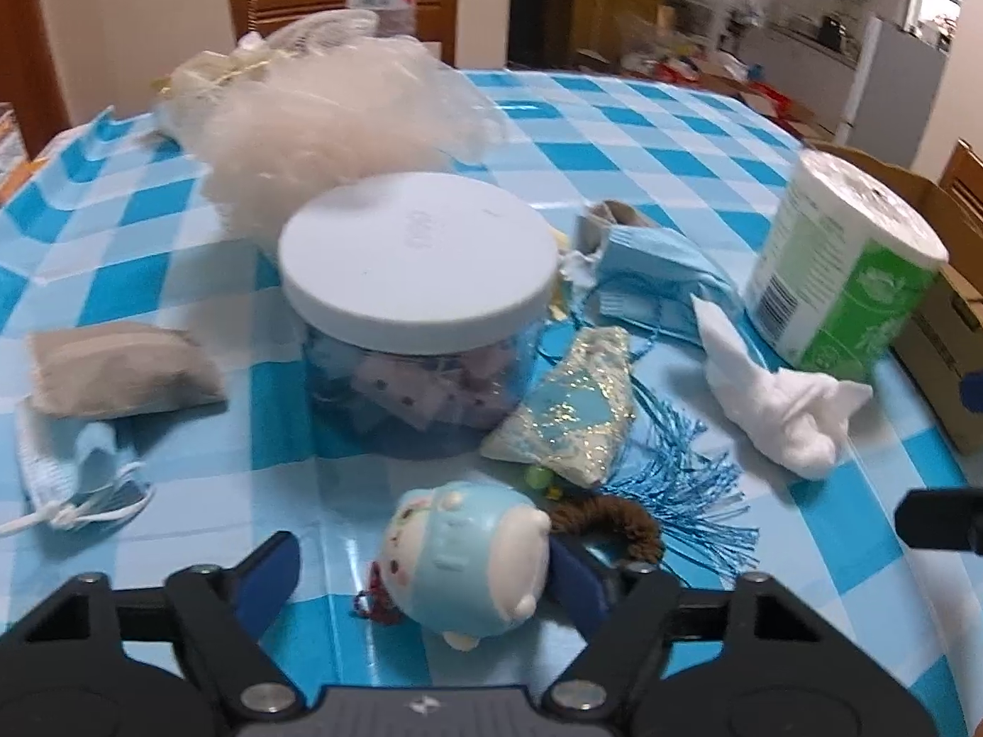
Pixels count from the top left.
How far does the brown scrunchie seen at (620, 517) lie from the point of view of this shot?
16.9 centimetres

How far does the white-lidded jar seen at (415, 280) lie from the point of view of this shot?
15.7 centimetres

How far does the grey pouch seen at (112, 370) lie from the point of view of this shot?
17.9 centimetres

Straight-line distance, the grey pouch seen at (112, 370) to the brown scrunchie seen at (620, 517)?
19.4 centimetres

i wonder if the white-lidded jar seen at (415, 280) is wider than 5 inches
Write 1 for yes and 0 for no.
0

